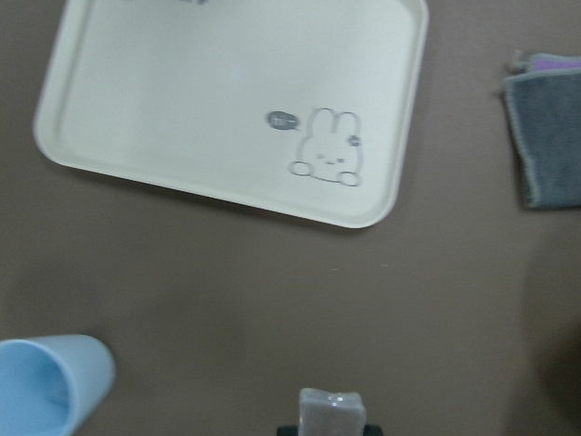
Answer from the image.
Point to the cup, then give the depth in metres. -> x=39, y=389, 0.34m
